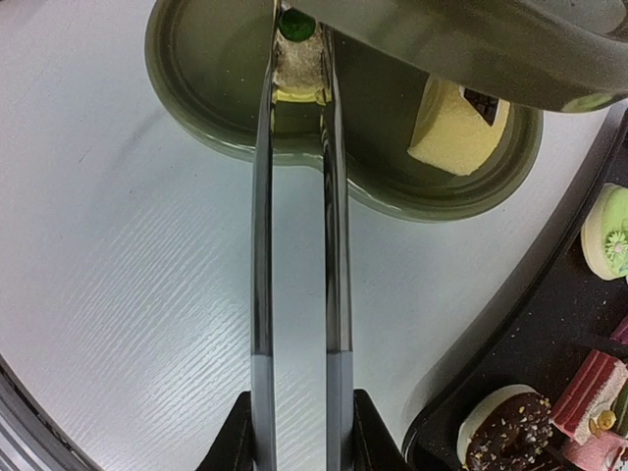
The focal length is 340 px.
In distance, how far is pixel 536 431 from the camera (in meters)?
0.155

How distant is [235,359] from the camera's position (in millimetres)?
176

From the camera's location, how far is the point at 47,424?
0.556 ft

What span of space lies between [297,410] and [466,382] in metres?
0.099

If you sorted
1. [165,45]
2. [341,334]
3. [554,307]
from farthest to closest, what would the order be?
[554,307] → [165,45] → [341,334]

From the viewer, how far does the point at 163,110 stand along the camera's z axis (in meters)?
0.172

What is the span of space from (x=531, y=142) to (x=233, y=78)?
7.14 inches

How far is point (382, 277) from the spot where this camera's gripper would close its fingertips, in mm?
101

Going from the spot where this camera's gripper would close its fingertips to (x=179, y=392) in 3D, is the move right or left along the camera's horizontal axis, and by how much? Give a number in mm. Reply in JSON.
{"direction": "left", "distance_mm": 75}

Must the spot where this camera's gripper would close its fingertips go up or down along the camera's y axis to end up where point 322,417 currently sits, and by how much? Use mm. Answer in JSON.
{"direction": "down", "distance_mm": 55}

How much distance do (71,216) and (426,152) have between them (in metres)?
0.205

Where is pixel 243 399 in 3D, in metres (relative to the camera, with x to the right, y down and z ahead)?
(-0.018, 0.046, 0.086)

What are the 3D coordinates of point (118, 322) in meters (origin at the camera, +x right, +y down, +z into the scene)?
(-0.111, 0.050, 0.172)

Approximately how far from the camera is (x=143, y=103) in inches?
6.76

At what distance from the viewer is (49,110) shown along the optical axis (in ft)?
0.549

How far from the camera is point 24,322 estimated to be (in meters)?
0.168

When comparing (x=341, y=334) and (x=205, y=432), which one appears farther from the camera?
(x=205, y=432)

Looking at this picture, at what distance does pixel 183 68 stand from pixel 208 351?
0.161 metres

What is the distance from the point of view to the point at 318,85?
11.4 cm

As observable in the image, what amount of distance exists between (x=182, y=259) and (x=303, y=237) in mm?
67

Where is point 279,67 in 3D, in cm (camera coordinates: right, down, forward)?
(-1.0, -6.3, 11.5)

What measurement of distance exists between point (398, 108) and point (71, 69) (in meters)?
0.213

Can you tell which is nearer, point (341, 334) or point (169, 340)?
point (341, 334)

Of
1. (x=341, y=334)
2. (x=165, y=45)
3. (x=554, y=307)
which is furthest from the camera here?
(x=554, y=307)

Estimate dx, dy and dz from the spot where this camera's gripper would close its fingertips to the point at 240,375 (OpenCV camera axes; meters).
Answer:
(-0.037, 0.026, 0.083)

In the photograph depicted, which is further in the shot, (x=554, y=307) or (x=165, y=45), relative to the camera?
(x=554, y=307)

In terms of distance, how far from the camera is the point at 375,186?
16.7 centimetres
